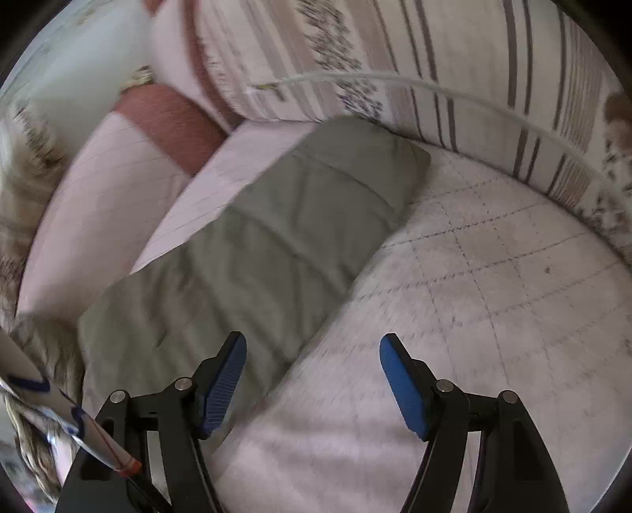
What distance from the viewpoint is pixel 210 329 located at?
0.16 metres

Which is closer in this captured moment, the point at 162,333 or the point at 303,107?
the point at 162,333

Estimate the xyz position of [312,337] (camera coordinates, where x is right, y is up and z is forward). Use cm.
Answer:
(0.0, -4.4, 16.3)

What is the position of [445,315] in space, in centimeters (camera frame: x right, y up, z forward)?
(8.4, -2.7, 13.5)

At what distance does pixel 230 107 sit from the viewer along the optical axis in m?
0.35

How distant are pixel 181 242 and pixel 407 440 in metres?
0.31

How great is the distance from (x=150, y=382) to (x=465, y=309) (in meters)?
0.22

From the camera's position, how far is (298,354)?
161mm

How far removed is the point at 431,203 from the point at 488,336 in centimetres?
10.7

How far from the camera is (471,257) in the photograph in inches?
5.52

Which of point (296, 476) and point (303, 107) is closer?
point (296, 476)

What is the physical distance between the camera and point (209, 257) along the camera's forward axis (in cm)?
18.6

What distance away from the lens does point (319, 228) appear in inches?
6.81

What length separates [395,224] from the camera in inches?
6.74

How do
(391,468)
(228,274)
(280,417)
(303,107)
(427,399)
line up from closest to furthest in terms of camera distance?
(427,399) < (391,468) < (280,417) < (228,274) < (303,107)

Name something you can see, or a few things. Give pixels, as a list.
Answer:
- striped floral quilt (454, 71)

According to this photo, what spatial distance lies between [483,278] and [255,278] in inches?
6.22

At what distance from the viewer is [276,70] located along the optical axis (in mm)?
226
